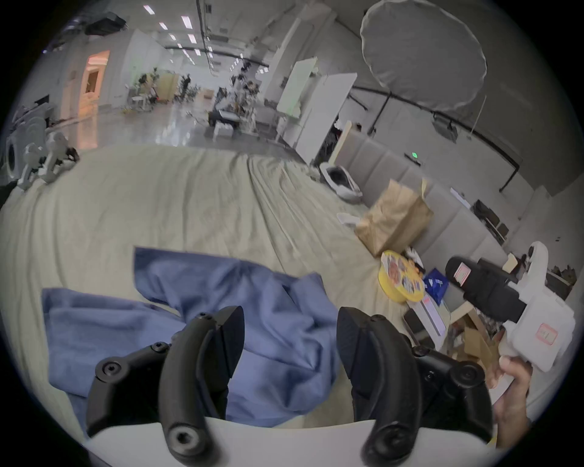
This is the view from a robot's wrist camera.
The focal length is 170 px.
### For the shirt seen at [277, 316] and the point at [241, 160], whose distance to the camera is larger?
The farther one is the point at [241, 160].

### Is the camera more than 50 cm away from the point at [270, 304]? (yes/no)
no

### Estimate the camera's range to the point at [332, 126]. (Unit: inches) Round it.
Roughly 90 in.

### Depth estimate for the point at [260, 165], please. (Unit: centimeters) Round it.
I'd estimate 76 cm.

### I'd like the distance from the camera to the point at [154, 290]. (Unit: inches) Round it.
8 in from the camera.

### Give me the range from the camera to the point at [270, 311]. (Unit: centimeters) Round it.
26 cm, roughly.

